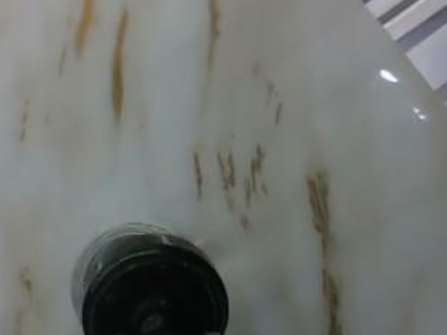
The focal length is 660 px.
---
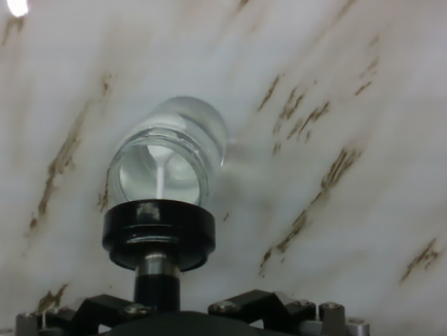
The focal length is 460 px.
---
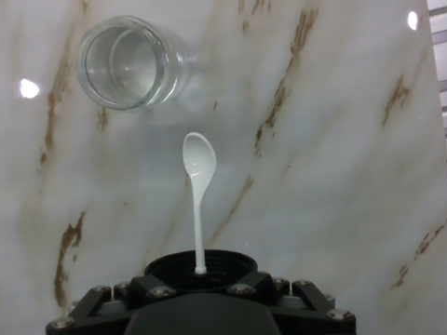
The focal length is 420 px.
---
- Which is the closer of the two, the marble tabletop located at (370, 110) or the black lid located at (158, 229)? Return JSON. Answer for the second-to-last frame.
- {"estimate": "black lid"}
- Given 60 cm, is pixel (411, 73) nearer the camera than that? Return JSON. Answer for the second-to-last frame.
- {"estimate": true}
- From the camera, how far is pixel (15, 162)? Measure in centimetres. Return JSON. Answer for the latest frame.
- {"estimate_cm": 39.9}
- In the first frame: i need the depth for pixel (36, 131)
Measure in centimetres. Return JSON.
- {"estimate_cm": 41.1}
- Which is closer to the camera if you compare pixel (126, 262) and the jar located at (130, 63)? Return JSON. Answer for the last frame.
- {"estimate": "jar located at (130, 63)"}
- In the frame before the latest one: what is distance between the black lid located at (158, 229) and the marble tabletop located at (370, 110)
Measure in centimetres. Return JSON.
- {"estimate_cm": 18.3}
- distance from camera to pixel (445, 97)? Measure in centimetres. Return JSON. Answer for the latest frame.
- {"estimate_cm": 35.8}
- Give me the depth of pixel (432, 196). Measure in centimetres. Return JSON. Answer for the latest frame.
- {"estimate_cm": 37.7}
